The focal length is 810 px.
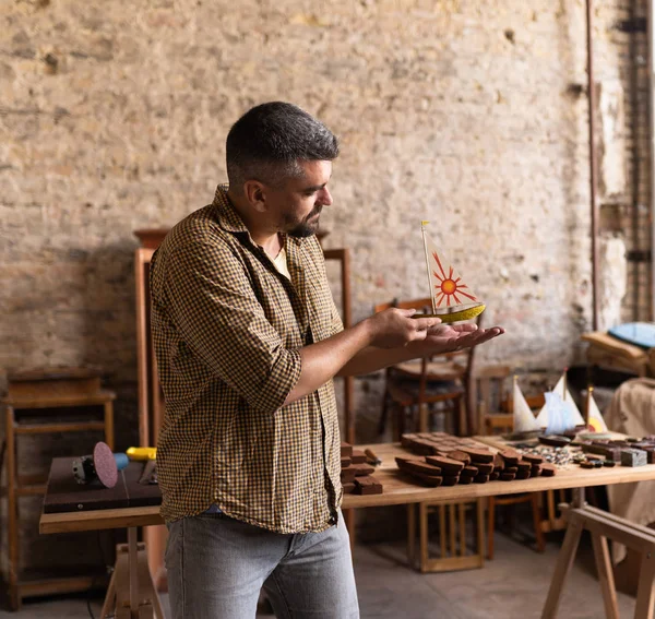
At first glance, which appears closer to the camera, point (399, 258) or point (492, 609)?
point (492, 609)

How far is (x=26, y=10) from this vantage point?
4551 millimetres

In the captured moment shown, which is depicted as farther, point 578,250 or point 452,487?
point 578,250

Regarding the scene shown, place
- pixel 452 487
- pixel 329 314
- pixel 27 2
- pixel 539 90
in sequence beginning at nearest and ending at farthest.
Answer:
pixel 329 314 < pixel 452 487 < pixel 27 2 < pixel 539 90

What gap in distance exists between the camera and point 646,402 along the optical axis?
4.29m

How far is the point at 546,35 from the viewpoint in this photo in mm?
5492

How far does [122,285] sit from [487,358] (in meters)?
2.43

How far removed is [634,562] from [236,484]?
3.09m

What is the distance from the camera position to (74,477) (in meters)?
2.75

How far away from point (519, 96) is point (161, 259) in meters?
4.12

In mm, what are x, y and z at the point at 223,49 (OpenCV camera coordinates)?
(-628, -1565, 4855)

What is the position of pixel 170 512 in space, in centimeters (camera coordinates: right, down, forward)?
(-36, 47, 186)

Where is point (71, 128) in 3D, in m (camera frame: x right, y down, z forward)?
(-1.46, -1.03, 4.60)

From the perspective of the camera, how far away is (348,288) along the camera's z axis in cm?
462

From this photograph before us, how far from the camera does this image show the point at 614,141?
18.6ft

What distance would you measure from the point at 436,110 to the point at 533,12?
102 cm

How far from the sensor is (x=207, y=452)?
5.88 feet

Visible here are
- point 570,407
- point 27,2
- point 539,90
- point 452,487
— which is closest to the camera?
point 452,487

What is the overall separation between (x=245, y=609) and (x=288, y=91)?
3736 mm

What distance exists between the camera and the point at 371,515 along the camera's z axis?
5.18 m

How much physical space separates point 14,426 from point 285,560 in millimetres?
2662

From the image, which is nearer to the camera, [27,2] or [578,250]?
[27,2]

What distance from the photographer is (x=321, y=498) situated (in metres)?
1.93
